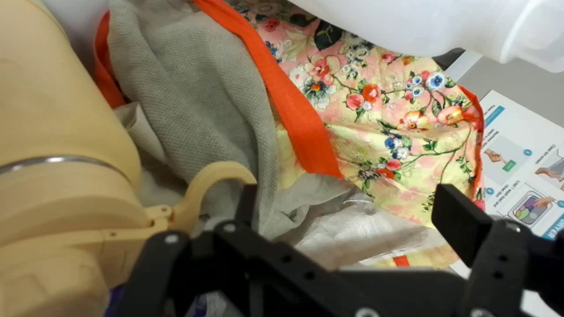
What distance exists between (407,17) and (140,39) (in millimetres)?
194

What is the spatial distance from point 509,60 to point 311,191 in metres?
0.297

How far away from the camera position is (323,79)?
0.342 m

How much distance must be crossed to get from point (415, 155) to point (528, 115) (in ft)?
2.248

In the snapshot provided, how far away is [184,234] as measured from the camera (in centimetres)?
11.0

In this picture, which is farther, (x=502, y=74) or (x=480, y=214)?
(x=502, y=74)

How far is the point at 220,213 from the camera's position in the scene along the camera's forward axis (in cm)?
25.9

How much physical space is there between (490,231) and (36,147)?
169mm

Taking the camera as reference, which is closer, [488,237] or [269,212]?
[488,237]

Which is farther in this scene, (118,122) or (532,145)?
(532,145)

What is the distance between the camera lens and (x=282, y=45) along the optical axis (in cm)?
31.2

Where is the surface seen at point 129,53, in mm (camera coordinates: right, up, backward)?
(-119, 82, -249)

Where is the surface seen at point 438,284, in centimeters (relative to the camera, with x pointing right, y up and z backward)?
(4.3, -3.5, -9.0)

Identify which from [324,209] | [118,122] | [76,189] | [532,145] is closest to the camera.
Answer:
[76,189]

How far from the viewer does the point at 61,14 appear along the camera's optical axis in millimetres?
268

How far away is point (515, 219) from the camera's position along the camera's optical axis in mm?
705

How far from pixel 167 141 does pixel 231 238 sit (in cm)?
15.0

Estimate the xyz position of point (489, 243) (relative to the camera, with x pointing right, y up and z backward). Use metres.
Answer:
(0.062, -0.026, -0.098)

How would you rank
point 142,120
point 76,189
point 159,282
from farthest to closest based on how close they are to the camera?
1. point 142,120
2. point 76,189
3. point 159,282

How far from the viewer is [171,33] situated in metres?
0.272

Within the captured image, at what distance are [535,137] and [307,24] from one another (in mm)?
723

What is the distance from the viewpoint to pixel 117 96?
0.266 m

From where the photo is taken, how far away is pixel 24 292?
3.88 inches
